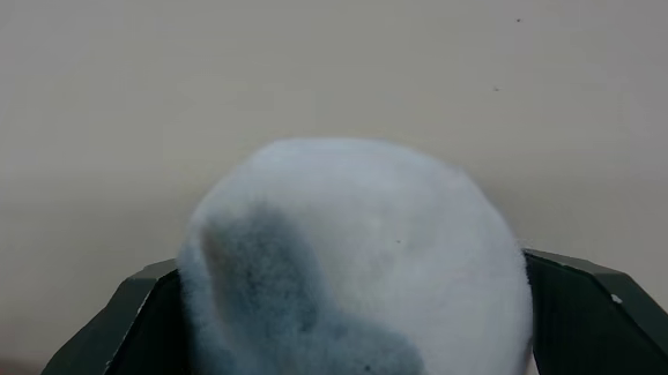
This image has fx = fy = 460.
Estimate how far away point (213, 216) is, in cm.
8.2
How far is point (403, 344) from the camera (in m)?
0.068
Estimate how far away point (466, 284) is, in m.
0.075
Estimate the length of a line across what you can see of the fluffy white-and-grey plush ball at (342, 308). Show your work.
Real size ≈ 6.2 cm
Opposite edges: (186, 308), (531, 308)
Apparent size = 531 - 186 = 345 px
